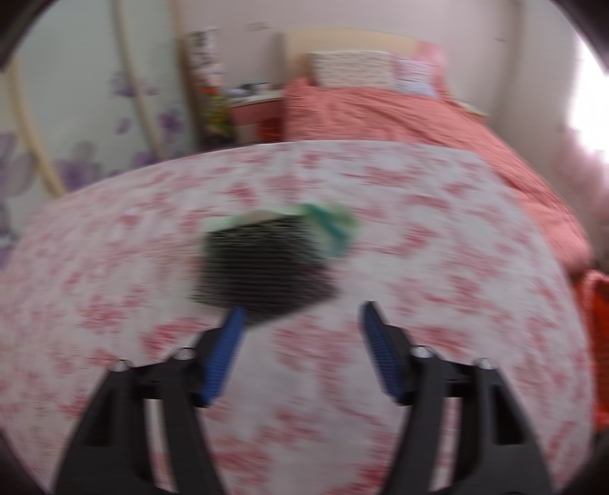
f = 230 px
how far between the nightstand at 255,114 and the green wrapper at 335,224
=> 175.3 centimeters
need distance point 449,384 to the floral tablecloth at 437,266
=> 13.9 centimeters
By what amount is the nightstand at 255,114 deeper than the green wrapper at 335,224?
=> 137.3 centimeters
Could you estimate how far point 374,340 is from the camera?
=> 9.4 centimeters
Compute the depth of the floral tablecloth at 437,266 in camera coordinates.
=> 17.9 centimeters
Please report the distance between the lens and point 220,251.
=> 17.9 centimeters
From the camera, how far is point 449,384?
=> 6.0 centimeters
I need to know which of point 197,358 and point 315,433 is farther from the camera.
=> Point 315,433
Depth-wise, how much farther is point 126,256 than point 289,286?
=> 3.7 centimeters
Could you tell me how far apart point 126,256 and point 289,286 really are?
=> 18.9 centimeters
